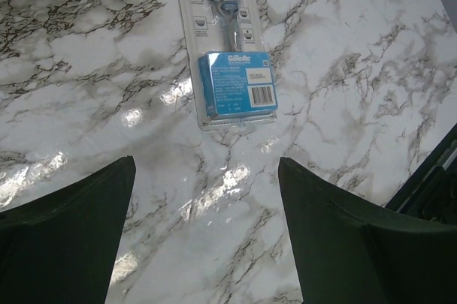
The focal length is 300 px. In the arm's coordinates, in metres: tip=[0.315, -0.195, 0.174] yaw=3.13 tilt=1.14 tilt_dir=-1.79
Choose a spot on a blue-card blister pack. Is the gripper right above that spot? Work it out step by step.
Blue-card blister pack: pixel (230, 63)
Going straight down, the gripper lands at: (144, 178)
Error right in the picture ≈ 0.081 m
Error up in the picture ≈ 0.125 m
Picture right, in the arm's axes = (cos(yaw), sin(yaw)) = (cos(3.13), sin(3.13)) = (-1.000, 0.012)
Picture up, in the arm's axes = (-sin(yaw), cos(yaw)) = (-0.012, -1.000)
Move = error right × picture right + error up × picture up = 0.081 × (-1.000, 0.012) + 0.125 × (-0.012, -1.000) = (-0.083, -0.124) m
Goal = tip + move = (0.315, -0.195) + (-0.083, -0.124) = (0.232, -0.319) m
Length of the move = √((-0.083)² + (-0.124)²) = 0.149 m
Lined up (within 0.02 m)? 0.149 ≥ 0.02, so no
